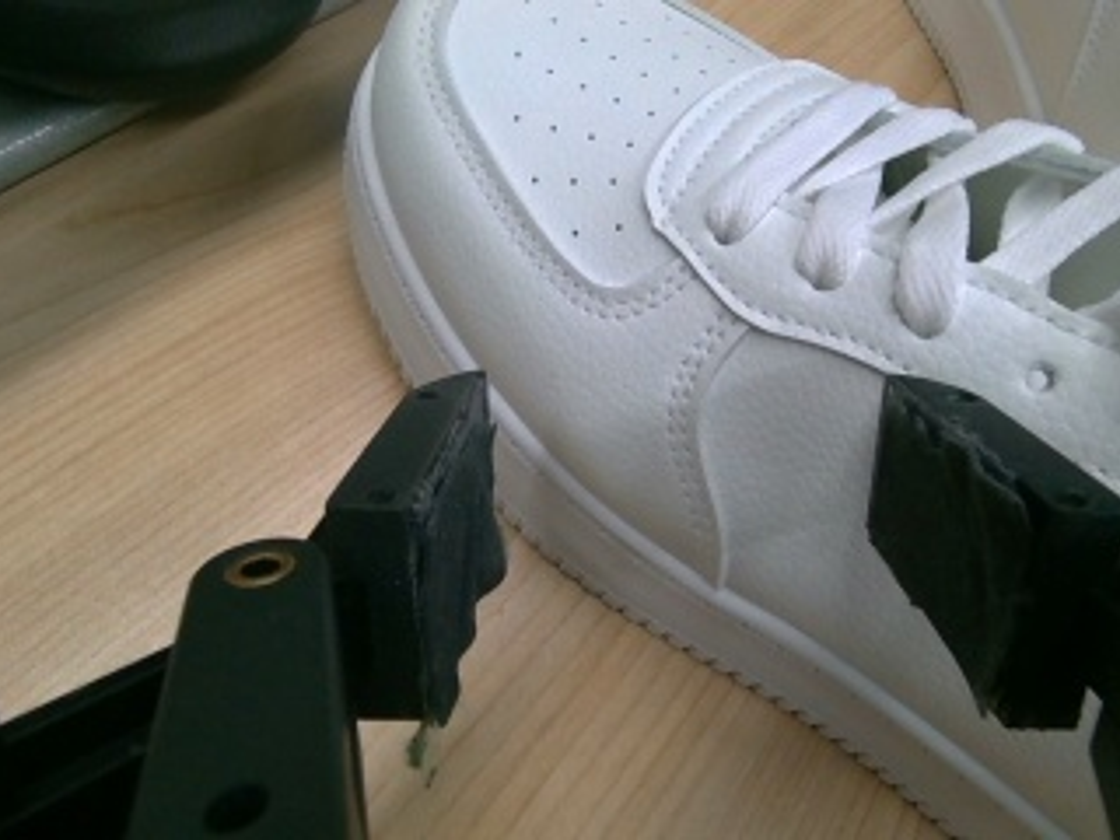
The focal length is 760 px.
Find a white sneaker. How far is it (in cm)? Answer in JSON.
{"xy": [631, 250], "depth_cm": 12.4}
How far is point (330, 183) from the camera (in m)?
0.184
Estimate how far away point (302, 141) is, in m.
0.188
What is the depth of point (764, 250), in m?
0.115
